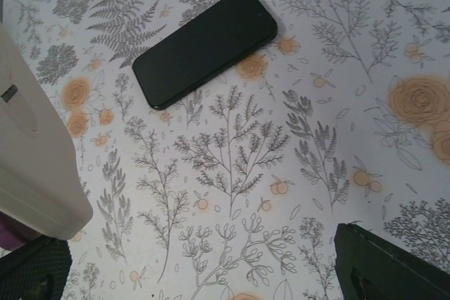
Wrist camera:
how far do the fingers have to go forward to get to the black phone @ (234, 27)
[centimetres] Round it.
24 cm
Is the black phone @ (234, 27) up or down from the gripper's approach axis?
up
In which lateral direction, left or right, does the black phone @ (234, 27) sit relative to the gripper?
right
